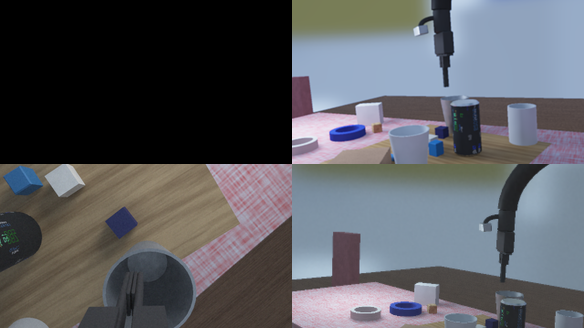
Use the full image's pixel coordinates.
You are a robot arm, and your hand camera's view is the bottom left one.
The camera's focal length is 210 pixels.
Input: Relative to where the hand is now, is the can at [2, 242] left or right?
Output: left
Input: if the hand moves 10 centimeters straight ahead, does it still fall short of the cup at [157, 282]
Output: Yes.
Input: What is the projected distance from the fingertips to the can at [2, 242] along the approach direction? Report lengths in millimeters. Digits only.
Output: 55
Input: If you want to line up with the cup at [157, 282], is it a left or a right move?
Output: right
